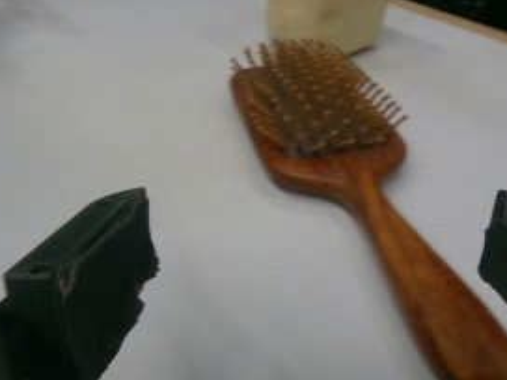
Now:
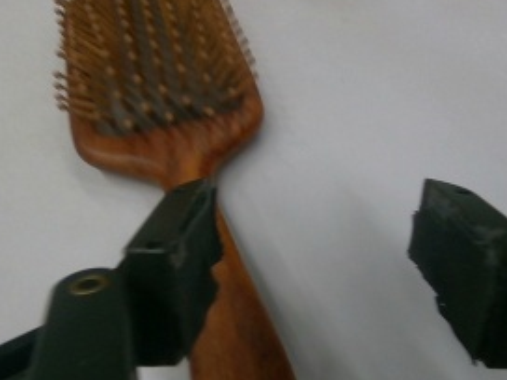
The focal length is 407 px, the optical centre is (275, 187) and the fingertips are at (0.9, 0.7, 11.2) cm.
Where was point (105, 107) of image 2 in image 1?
[291, 138]
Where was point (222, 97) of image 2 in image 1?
[378, 135]
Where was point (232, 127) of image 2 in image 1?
[388, 156]
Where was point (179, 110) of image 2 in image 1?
[348, 142]
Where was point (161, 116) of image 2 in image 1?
[335, 145]
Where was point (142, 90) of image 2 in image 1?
[317, 128]
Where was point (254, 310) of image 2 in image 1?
[453, 274]
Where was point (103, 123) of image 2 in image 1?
[291, 149]
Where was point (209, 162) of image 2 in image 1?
[376, 180]
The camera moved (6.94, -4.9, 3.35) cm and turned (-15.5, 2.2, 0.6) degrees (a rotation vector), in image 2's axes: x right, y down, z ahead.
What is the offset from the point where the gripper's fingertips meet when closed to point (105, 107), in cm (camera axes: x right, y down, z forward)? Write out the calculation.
Match in image 1: (291, 138)
Lens distortion: small
Corrected for the turn = (291, 138) rotated by (15.5, -2.2, -0.6) degrees = (275, 20)
Shift in x = 275 - 105 = 170 px
Pixels from centre = 275 - 275 = 0 px
Depth = (focal length · move right - pixels from centre · move ahead) / shift = (407 · 6.94 - 0 · 3.35) / 170 = (2824.58 - 0) / 170 = 2824.58 / 170 = 16.6 cm
Right of the camera = (x - centre x) · depth / focal length = (105 - 275) · 16.6 / 407 = -6.9 cm
Down from the camera = (y - centre y) · depth / focal length = (107 - 187) · 16.6 / 407 = -3.3 cm
From the fingertips = (right, down, depth) - fingertips = (-6.9, -3.3, 16.6) - (0.9, 0.7, 11.2) = (-7.8, -4.0, 5.4) cm
Would closing now pinch that exact spot? no
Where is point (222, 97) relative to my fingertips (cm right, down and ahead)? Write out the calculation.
Match in image 1: (378, 135)
Lens distortion: small
Corrected for the turn = (378, 135) rotated by (15.5, -2.2, -0.6) degrees = (367, 16)
Shift in x = 367 - 222 = 145 px
Pixels from centre = 367 - 275 = 92 px
Depth = (focal length · move right - pixels from centre · move ahead) / shift = (407 · 6.94 - 92 · 3.35) / 145 = (2824.58 - 308.2) / 145 = 2516.38 / 145 = 17.4 cm
Right of the camera = (x - centre x) · depth / focal length = (222 - 275) · 17.4 / 407 = -2.3 cm
Down from the camera = (y - centre y) · depth / focal length = (97 - 187) · 17.4 / 407 = -3.8 cm
From the fingertips = (right, down, depth) - fingertips = (-2.3, -3.8, 17.4) - (0.9, 0.7, 11.2) = (-3.2, -4.5, 6.2) cm
Would closing now pinch that exact spot? no
